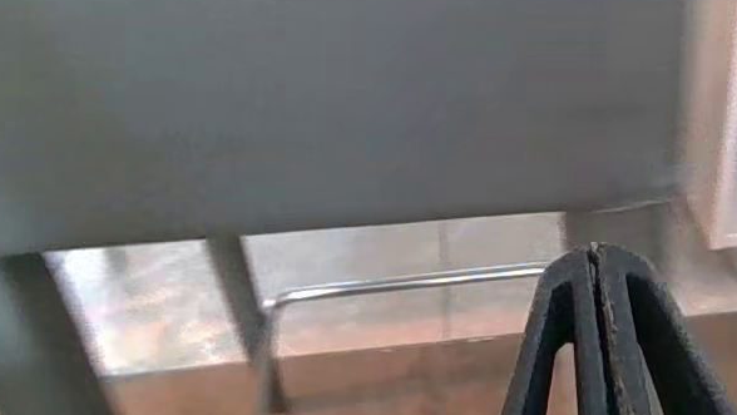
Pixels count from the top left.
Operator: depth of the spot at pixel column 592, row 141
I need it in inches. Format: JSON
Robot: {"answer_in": 13.6}
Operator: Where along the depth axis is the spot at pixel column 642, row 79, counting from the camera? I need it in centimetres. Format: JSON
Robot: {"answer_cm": 32.9}
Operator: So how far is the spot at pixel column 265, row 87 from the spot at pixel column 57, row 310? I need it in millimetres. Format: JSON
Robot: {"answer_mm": 200}
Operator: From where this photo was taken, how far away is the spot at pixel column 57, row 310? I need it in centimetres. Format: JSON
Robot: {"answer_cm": 46.5}
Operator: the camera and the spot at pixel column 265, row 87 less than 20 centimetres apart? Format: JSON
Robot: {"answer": false}
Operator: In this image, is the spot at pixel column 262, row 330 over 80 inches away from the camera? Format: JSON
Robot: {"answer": false}
